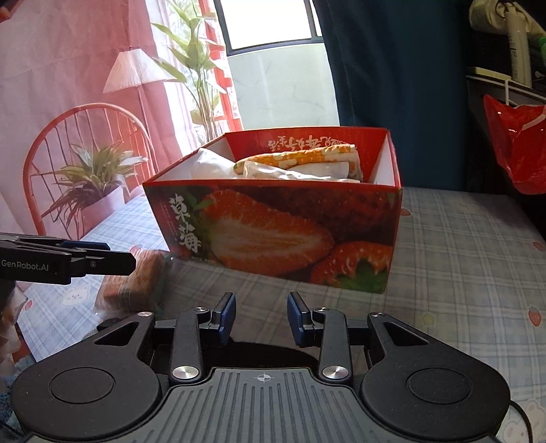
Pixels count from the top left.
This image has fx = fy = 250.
Q1. In this image, is point (x=157, y=77) over 280 mm away from the camera? Yes or no?
A1. Yes.

Q2. Which one is more distant from the lens: point (x=321, y=123) or point (x=258, y=312)? Reply in plain English.
A2. In this photo, of point (x=321, y=123) and point (x=258, y=312), the more distant one is point (x=321, y=123).

Q3. Please report the distance between the lens and point (x=236, y=230). No need to be exact. Reply in plain English.
A3. Seen from the camera, point (x=236, y=230) lies at a depth of 283 mm.

Q4. Q: distance between point (x=321, y=123) and point (x=258, y=312)? No need to be exact. Reply in plain English.
A4. Straight-line distance, point (x=321, y=123) to point (x=258, y=312): 1959 mm.

Q5. how far away is point (x=340, y=66) from the camera in this shot
No need to be exact. Reply in plain English.
A5. Point (x=340, y=66) sits 388 mm from the camera.

